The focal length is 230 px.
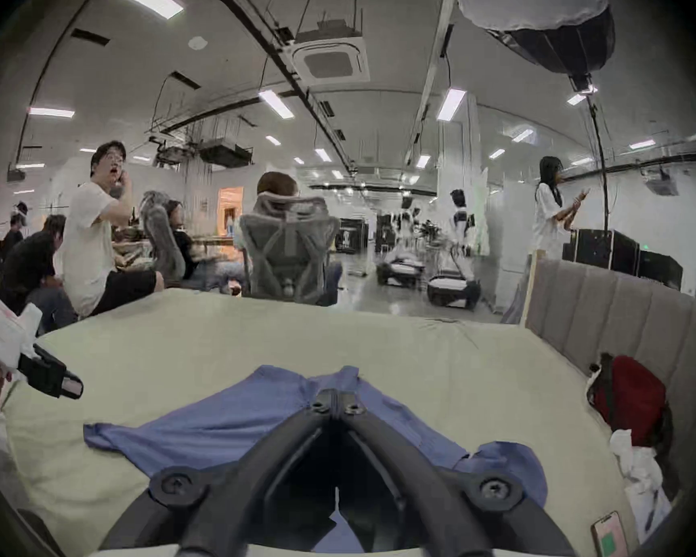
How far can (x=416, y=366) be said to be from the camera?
589mm

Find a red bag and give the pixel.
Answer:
(629,397)

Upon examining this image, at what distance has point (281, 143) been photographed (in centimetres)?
691.3

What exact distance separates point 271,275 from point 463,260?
8.097 ft

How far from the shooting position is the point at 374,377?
21.04 inches

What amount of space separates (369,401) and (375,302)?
247.3cm

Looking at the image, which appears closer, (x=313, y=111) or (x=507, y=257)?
(x=507, y=257)

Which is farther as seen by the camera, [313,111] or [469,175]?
[469,175]

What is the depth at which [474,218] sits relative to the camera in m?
2.588

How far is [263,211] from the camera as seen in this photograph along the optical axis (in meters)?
1.036

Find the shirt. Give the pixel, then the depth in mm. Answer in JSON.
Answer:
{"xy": [240, 422], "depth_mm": 333}

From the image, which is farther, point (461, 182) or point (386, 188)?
point (386, 188)

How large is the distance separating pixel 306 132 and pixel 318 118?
2.010 m

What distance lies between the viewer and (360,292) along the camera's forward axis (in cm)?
330.5

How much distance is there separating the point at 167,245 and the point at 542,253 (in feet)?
7.237

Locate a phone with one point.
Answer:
(611, 539)

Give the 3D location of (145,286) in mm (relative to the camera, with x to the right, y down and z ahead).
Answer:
(-1134, 25, 959)

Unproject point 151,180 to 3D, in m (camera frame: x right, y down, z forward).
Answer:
(-5.897, -3.087, 4.848)

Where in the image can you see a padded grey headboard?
(624, 308)

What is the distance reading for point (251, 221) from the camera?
1031mm

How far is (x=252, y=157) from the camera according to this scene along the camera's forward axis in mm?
6596
